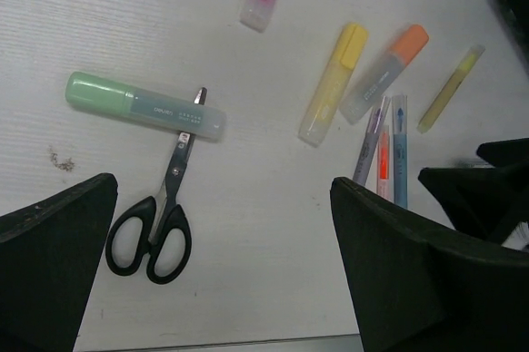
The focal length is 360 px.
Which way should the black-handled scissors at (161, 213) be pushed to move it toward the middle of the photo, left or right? right
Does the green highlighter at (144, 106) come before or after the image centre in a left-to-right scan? before
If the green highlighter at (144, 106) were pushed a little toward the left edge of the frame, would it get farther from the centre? yes
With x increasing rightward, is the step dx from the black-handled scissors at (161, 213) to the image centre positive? yes
